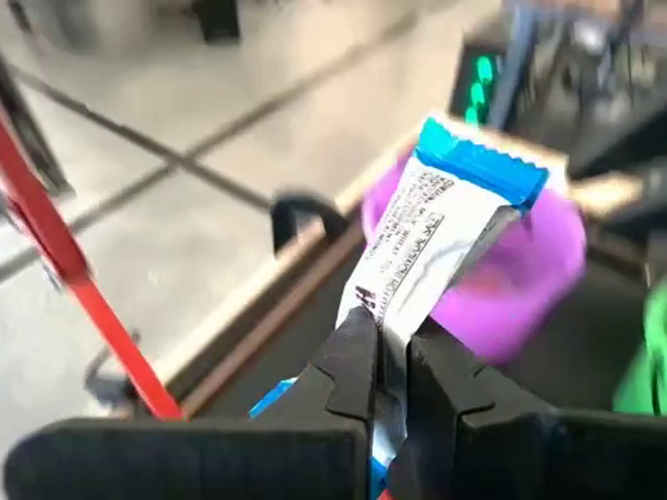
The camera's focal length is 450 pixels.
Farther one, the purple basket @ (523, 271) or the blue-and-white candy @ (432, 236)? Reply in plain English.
The farther one is the purple basket.
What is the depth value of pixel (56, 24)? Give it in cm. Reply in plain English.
That's 285 cm.
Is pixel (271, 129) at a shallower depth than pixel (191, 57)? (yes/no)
Yes
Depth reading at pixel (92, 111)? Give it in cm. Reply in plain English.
Estimated at 241 cm.
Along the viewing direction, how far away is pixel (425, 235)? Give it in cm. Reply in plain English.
Its depth is about 9 cm.
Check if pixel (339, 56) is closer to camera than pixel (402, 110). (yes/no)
No
